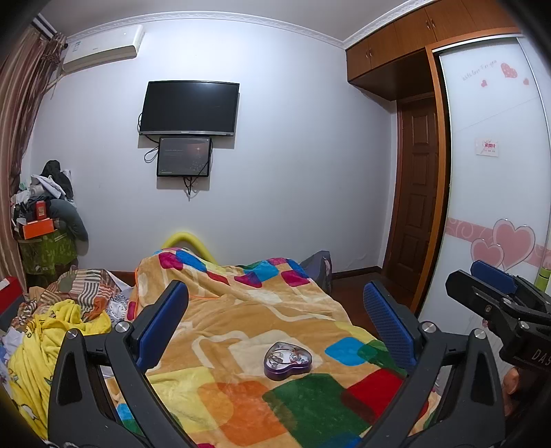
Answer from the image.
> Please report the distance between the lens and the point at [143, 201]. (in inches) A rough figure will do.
54 in
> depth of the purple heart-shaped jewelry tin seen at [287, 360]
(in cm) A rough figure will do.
39 cm
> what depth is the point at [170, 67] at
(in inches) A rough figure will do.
47 in
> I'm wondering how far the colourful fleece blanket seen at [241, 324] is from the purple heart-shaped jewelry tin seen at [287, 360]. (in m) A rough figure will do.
0.17 m
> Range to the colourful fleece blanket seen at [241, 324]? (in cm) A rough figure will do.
50 cm
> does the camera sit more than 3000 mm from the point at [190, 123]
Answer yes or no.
no
